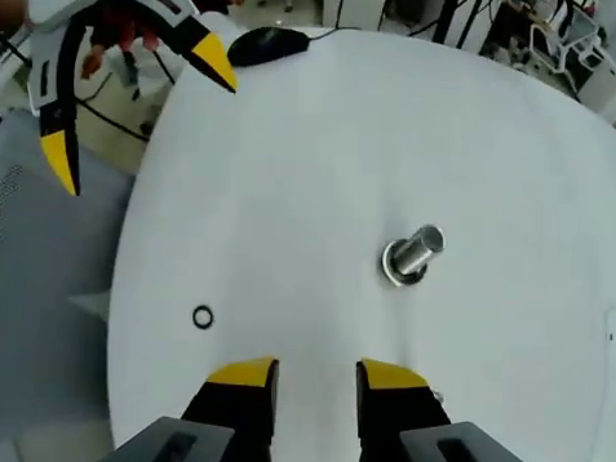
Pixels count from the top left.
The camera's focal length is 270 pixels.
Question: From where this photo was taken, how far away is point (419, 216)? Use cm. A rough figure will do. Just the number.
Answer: 23

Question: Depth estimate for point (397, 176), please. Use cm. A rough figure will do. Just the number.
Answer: 24

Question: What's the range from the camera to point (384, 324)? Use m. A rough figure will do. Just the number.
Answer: 0.19

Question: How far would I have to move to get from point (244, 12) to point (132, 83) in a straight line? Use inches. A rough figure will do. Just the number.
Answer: 68

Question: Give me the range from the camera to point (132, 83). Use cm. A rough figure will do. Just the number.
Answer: 80

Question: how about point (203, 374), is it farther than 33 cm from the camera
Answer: No

